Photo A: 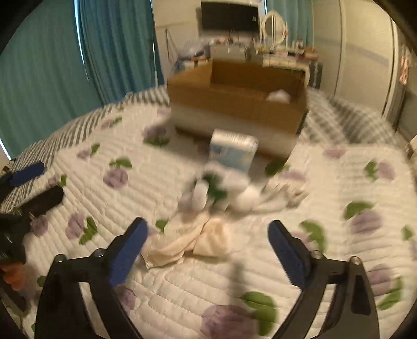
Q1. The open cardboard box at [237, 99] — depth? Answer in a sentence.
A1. It's about 19.3 centimeters away.

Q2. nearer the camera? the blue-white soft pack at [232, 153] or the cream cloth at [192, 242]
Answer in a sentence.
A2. The cream cloth is nearer the lens.

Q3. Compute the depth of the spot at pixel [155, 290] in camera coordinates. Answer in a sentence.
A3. That's 11.8 centimeters.

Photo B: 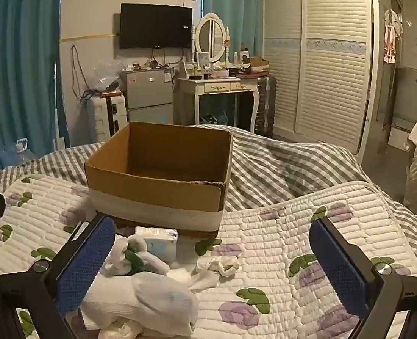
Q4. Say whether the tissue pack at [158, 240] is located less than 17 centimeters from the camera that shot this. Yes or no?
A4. no

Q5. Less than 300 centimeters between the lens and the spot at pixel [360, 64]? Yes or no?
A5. yes

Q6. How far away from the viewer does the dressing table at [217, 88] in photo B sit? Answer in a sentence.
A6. The camera is 205.0 centimeters from the dressing table at [217, 88] in photo B.

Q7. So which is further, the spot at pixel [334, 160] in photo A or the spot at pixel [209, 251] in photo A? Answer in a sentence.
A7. My answer is the spot at pixel [334, 160] in photo A.

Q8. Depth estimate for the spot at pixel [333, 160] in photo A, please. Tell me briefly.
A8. About 22.5 centimeters.

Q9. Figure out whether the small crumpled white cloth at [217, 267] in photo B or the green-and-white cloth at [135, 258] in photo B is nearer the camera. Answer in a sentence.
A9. That would be the green-and-white cloth.

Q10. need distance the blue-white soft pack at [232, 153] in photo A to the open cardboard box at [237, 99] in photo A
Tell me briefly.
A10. Roughly 7.7 centimeters in a straight line.

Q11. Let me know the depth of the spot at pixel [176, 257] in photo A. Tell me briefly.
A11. Around 12.8 centimeters.

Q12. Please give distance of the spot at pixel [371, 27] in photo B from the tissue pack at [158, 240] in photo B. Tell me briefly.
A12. Approximately 226.1 centimeters.

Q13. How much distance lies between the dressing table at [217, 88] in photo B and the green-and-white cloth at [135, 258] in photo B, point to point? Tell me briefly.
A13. Roughly 201.1 centimeters.

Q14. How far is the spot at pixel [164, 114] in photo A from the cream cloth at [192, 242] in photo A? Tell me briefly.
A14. Looks like 28.9 centimeters.

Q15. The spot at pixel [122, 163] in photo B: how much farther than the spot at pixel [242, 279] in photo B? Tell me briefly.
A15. Approximately 16.4 centimeters.

